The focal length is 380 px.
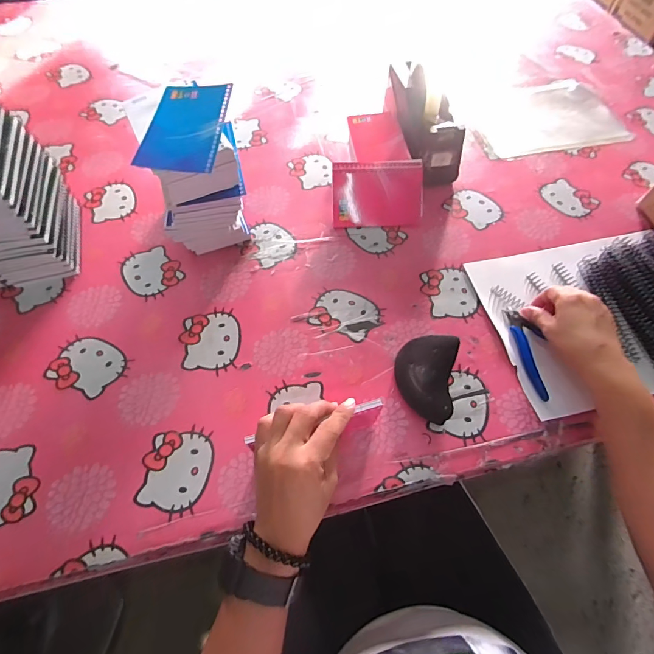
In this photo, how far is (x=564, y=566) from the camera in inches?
43.56

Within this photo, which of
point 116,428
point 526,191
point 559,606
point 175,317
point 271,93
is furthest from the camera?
point 559,606

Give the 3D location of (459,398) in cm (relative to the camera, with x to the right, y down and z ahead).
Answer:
(15.6, 8.4, 44.6)

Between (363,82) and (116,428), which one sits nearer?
(116,428)

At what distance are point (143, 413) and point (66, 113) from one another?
23.96 inches

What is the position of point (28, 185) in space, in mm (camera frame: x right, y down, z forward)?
(-352, -167, 446)

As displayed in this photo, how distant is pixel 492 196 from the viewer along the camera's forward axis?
59.3cm

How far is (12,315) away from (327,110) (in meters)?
0.599

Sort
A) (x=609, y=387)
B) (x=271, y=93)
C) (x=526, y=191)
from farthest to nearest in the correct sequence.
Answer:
(x=271, y=93), (x=526, y=191), (x=609, y=387)

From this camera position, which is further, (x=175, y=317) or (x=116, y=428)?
(x=175, y=317)

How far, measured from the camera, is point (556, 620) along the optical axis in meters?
1.073

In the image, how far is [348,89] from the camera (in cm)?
72.9

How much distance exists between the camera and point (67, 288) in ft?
1.674

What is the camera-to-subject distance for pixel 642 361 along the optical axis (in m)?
0.464

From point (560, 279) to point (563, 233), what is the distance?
0.298 ft

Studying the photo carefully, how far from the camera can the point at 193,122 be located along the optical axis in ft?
1.324

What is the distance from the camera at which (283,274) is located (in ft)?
1.714

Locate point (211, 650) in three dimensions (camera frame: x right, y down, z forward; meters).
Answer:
(-0.091, 0.254, 0.298)

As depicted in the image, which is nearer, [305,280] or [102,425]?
[102,425]

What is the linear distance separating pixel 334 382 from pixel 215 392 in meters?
0.140

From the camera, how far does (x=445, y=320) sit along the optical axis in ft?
1.605

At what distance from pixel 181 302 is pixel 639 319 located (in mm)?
585

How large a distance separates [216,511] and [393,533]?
0.888 feet
